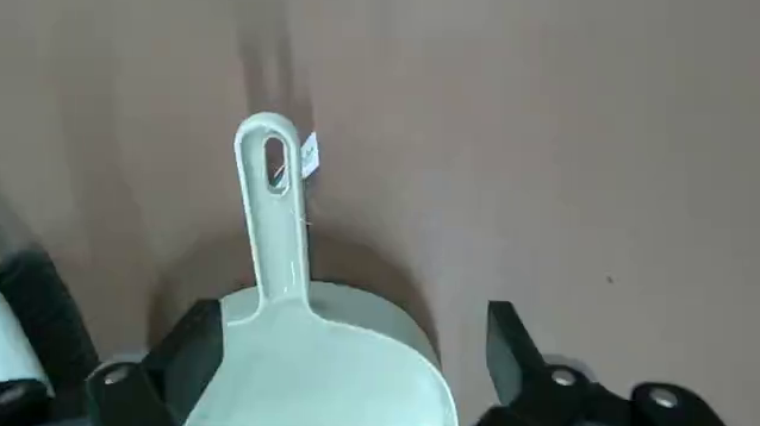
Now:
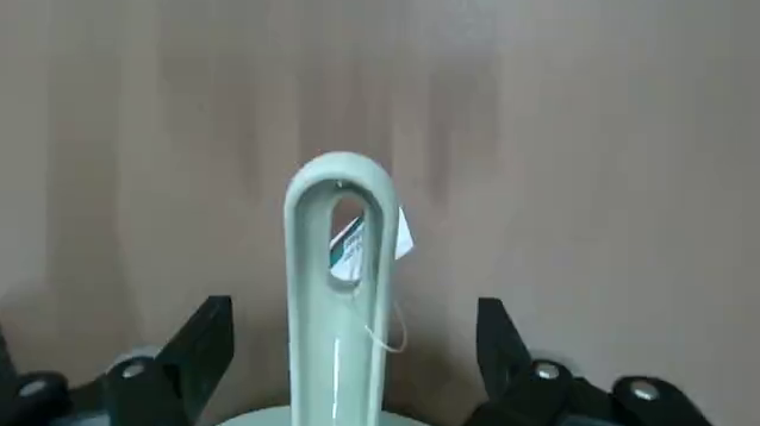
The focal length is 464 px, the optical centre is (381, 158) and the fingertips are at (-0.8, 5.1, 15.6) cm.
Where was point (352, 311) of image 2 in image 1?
[281, 203]
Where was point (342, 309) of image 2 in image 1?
[276, 203]
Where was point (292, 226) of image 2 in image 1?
[240, 157]
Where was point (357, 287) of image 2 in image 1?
[285, 189]
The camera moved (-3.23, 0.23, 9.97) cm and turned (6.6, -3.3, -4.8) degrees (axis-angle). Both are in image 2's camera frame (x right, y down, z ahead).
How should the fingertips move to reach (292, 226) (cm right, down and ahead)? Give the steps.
In image 1: (240, 157)
Lens distortion: small
Corrected for the turn = (240, 157) rotated by (-6.6, 3.3, 4.8) degrees = (266, 200)
Shift in x = 266 − 292 = -26 px
Pixels from centre = 266 − 381 = -115 px
Depth = (focal length × move right − pixels from centre × move ahead) / shift = (464 × (-3.23) − (-115) × 9.97) / (-26) = (-1498.72 − (-1146.55)) / (-26) = -352.17 / (-26) = 13.5 cm
Right of the camera = (x − centre x) × depth / focal length = (292 − 381) × 13.5 / 464 = -2.6 cm
Down from the camera = (y − centre y) × depth / focal length = (226 − 158) × 13.5 / 464 = 2.0 cm
From the fingertips = (right, down, depth) − fingertips = (-2.6, 2.0, 13.5) − (-0.8, 5.1, 15.6) = (-1.8, -3.1, -2.1) cm
Would the fingertips close on that exact spot? no
